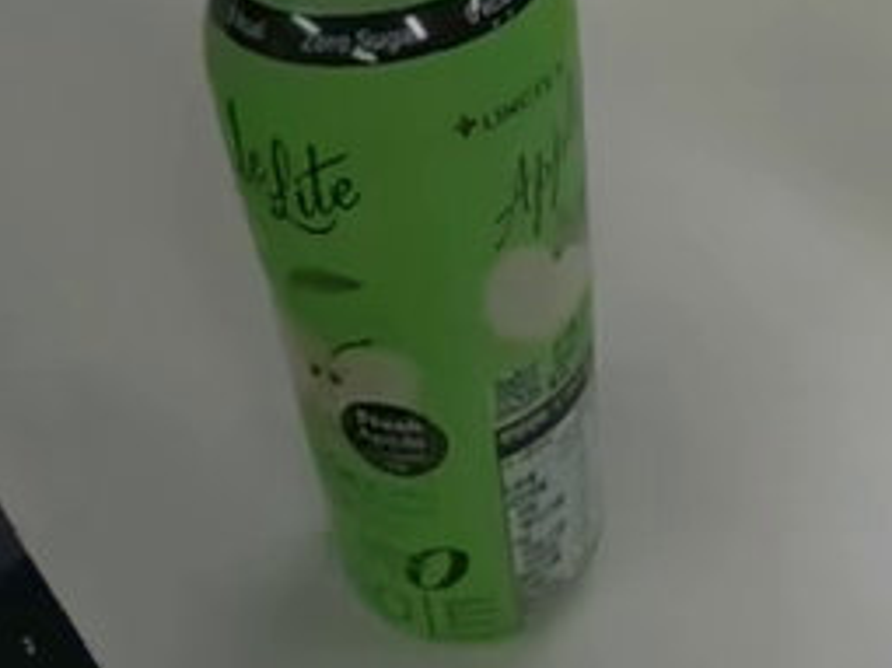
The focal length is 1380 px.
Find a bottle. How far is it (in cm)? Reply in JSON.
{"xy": [397, 85], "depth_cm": 20.7}
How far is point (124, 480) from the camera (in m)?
0.358
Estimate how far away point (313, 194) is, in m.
0.221
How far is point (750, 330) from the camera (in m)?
0.379
